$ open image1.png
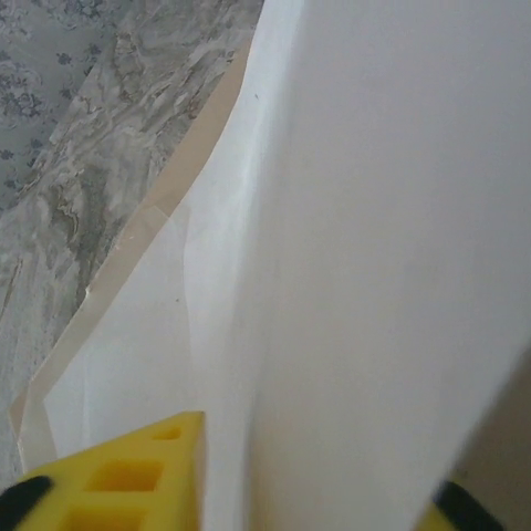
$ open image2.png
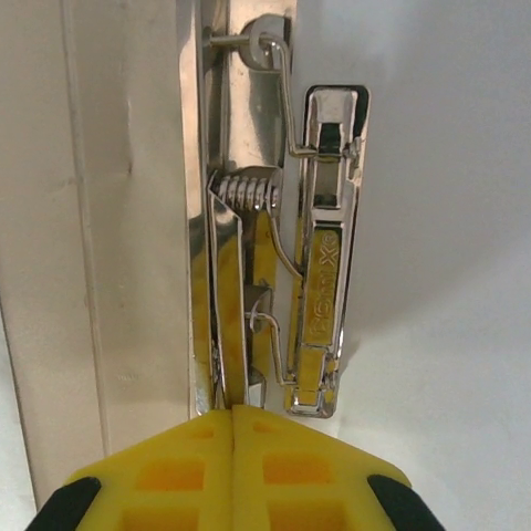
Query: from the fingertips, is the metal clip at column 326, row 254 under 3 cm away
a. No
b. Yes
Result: a.
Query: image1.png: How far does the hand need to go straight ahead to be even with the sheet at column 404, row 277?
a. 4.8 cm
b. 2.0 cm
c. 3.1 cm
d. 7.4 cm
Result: a.
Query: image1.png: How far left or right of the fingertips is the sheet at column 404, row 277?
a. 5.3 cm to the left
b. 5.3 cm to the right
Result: b.
